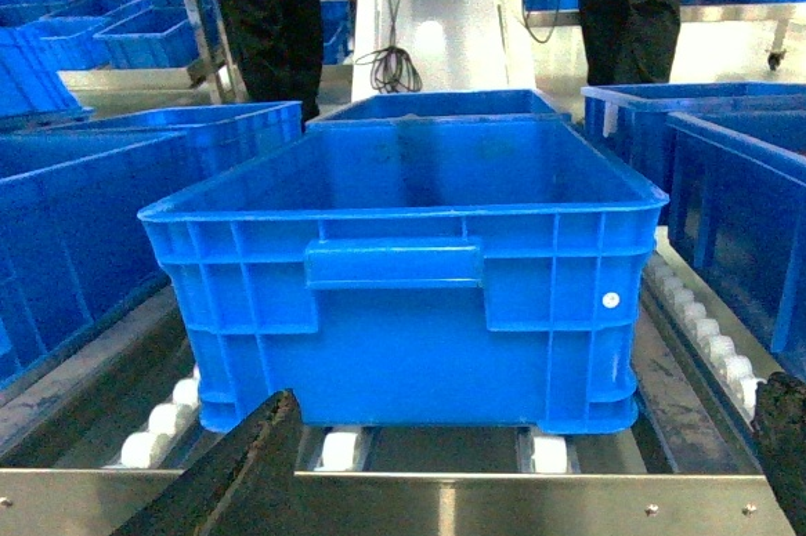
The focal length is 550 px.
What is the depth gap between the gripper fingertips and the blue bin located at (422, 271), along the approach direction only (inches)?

8.0

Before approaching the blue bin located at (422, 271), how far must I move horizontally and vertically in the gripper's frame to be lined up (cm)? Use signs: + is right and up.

[-2.9, -7.1]

